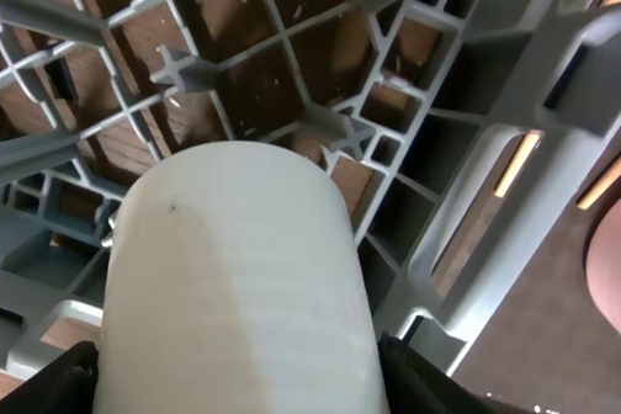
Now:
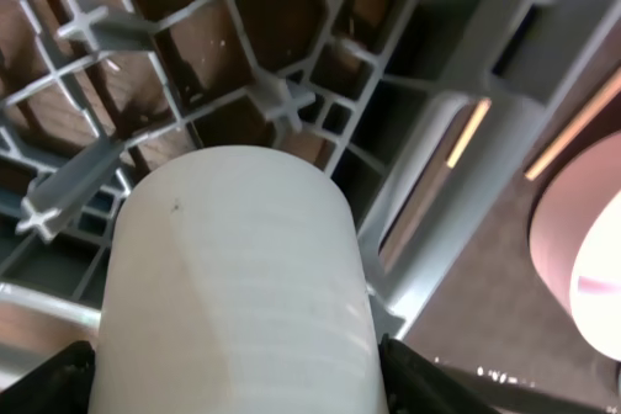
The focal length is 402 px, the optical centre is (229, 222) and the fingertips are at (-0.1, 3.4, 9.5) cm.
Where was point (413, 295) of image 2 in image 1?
[471, 320]
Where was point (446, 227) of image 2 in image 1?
[503, 256]
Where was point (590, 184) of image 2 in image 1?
out of view
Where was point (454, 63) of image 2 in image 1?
[503, 98]
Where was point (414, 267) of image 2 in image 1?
[471, 294]
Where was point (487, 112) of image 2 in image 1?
[538, 144]
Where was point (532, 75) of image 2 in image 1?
[585, 108]
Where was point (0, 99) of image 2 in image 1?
[75, 133]
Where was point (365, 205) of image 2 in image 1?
[418, 231]
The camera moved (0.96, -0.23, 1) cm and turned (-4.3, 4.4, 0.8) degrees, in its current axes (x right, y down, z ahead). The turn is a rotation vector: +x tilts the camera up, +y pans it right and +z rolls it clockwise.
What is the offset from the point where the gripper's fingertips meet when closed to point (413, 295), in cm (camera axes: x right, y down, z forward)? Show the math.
Same point in image 1: (471, 320)
Lens distortion: small, but there's too little parallax to triangulate reliably
Depth: about 11.4 cm
Right of the camera = (x - centre x) * depth / focal length = (413 - 229) * 11.4 / 402 = 5.2 cm
Down from the camera = (y - centre y) * depth / focal length = (295 - 222) * 11.4 / 402 = 2.1 cm
Offset = (right, down, depth) - fingertips = (5.2, 2.1, 11.4) - (-0.1, 3.4, 9.5) = (5.3, -1.3, 1.9) cm
Between the fingers? no
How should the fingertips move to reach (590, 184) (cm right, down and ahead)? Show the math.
Same point in image 1: out of view, so can't triangulate
Depth: about 17.6 cm
Right of the camera: about 16.0 cm
Down from the camera: about -1.7 cm
Offset = (right, down, depth) - fingertips = (16.0, -1.7, 17.6) - (-0.1, 3.4, 9.5) = (16.1, -5.1, 8.1) cm
Between the fingers? no
